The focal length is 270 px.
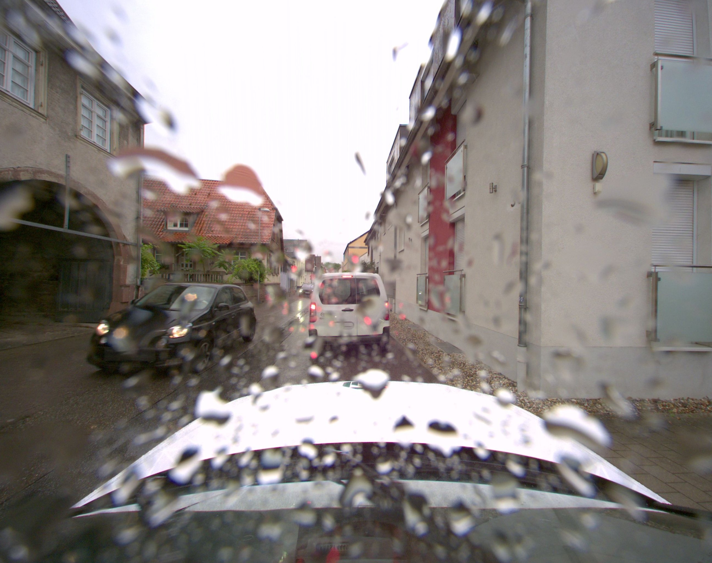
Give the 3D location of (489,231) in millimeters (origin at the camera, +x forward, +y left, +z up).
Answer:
(4983, -2398, 892)

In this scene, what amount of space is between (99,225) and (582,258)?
12.3 meters

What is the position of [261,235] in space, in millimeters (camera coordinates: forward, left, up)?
(19591, 7353, 3196)

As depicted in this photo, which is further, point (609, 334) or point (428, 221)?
point (428, 221)

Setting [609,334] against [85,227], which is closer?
[609,334]

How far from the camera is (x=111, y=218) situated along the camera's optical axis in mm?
7867

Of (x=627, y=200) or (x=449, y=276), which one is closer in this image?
(x=627, y=200)

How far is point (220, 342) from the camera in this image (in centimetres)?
500

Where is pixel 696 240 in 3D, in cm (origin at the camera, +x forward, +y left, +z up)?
(393, -495, 57)

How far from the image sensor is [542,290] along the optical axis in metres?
3.69

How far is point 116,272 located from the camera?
325 inches

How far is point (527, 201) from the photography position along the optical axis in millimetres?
3919

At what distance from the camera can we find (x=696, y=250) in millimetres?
3927

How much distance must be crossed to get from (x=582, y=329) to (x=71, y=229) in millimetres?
12879

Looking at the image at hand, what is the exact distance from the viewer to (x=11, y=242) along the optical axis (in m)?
8.06

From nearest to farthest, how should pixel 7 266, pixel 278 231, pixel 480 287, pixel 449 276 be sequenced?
pixel 480 287 < pixel 449 276 < pixel 7 266 < pixel 278 231

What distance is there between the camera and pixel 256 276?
17542 mm

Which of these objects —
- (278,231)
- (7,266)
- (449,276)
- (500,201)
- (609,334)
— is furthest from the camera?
(278,231)

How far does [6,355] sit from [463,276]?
9135 mm

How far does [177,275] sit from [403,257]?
619 inches

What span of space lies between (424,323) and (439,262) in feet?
7.75

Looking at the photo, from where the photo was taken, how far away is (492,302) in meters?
4.82

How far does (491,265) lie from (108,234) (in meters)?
11.0
